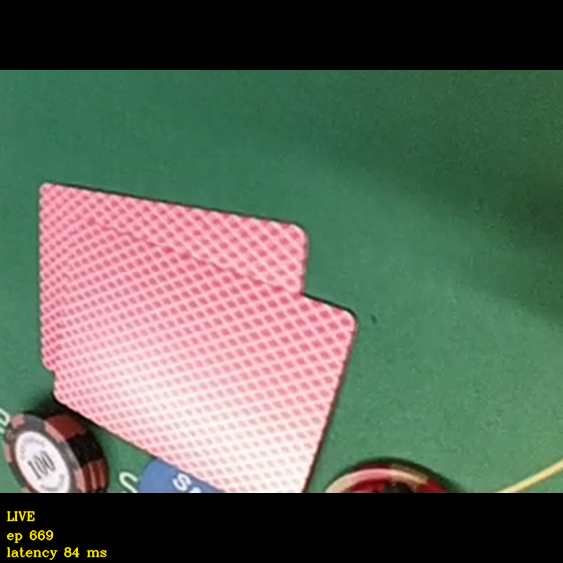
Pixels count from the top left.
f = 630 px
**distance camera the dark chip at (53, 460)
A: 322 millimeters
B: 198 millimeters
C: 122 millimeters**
B

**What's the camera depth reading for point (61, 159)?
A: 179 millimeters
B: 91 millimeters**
A

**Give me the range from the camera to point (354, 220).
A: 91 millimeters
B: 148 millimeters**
B

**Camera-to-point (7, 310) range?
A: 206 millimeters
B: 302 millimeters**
A

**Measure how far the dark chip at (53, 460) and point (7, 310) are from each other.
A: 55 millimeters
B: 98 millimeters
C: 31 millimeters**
A

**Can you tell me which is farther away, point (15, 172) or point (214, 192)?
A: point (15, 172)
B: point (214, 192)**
A

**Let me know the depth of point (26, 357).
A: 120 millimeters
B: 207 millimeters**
B

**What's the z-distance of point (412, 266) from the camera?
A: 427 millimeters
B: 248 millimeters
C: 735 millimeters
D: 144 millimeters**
D

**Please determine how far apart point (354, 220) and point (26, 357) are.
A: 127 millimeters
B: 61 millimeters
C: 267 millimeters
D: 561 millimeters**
A

